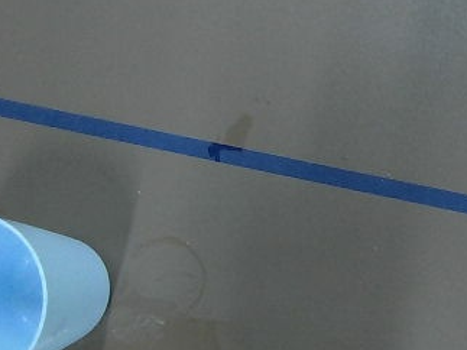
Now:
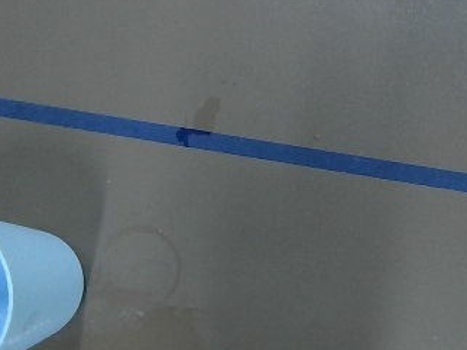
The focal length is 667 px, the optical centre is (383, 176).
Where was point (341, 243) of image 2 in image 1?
[365, 263]
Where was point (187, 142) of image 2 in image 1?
[218, 157]
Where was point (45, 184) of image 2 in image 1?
[77, 192]
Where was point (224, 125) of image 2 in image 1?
[256, 141]
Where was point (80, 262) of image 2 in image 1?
[107, 270]
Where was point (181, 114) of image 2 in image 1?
[214, 130]
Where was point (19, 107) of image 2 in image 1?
[56, 116]
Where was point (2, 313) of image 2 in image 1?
[30, 318]
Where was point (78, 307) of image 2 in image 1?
[103, 315]
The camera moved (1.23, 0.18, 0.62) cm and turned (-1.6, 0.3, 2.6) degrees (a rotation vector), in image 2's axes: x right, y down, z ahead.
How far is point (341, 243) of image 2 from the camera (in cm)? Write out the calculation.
Match in image 1: (365, 263)
Lens distortion: small
Corrected for the turn = (365, 263) rotated by (1.6, -0.3, -2.6) degrees = (365, 245)
Disparity in x = 365 - 341 = 24 px
Pixels from centre = 365 - 383 = -18 px
Depth = (focal length · move right - pixels from centre · move ahead) / disparity = (667 · 1.23 - (-18) · 0.62) / 24 = (820.41 - (-11.16)) / 24 = 831.57 / 24 = 34.6 cm
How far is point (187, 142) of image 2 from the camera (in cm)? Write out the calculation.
Match in image 1: (218, 157)
Lens distortion: small
Corrected for the turn = (218, 157) rotated by (1.6, -0.3, -2.6) degrees = (213, 146)
Disparity in x = 213 - 187 = 26 px
Pixels from centre = 213 - 383 = -170 px
Depth = (focal length · move right - pixels from centre · move ahead) / disparity = (667 · 1.23 - (-170) · 0.62) / 26 = (820.41 - (-105.4)) / 26 = 925.81 / 26 = 35.6 cm
